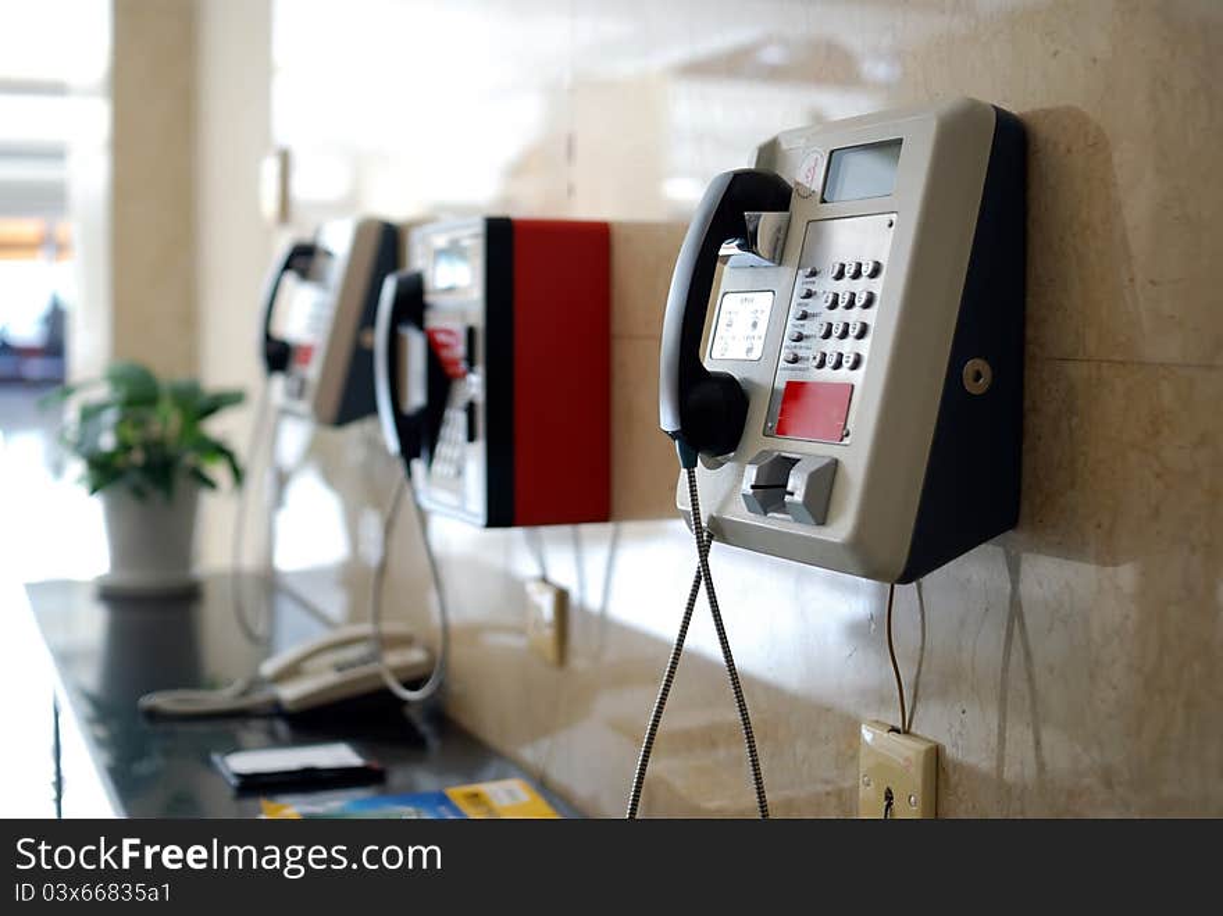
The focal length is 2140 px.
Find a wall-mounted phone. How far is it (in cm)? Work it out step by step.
Location: (856, 341)
Endpoints: (815, 562), (902, 111)
Span in the image = √((902 - 815)² + (562 - 111)²) = 459 px
Physical span ≈ 32.2 cm
Depth = focal length × physical span / span in the image = 2140 × 32.2 / 459 = 150.1 cm
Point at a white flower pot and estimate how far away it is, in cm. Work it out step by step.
Location: (150, 542)
Endpoints: (141, 594), (159, 494)
Span in the image = √((159 - 141)² + (594 - 494)²) = 102 px
Physical span ≈ 13.8 cm
Depth = focal length × physical span / span in the image = 2140 × 13.8 / 102 = 289.5 cm
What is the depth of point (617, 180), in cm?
194.1
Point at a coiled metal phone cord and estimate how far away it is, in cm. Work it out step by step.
Location: (676, 662)
Endpoints: (634, 818), (695, 470)
Span in the image = √((695 - 634)² + (818 - 470)²) = 353 px
Physical span ≈ 25.8 cm
Depth = focal length × physical span / span in the image = 2140 × 25.8 / 353 = 156.4 cm
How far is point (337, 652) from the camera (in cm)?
234.3
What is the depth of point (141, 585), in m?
2.87
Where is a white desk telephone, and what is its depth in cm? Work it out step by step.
Location: (305, 676)
Endpoints: (141, 709), (424, 648)
Span in the image = √((424 - 141)² + (709 - 648)²) = 289 px
Physical span ≈ 31.1 cm
Depth = focal length × physical span / span in the image = 2140 × 31.1 / 289 = 230.3 cm
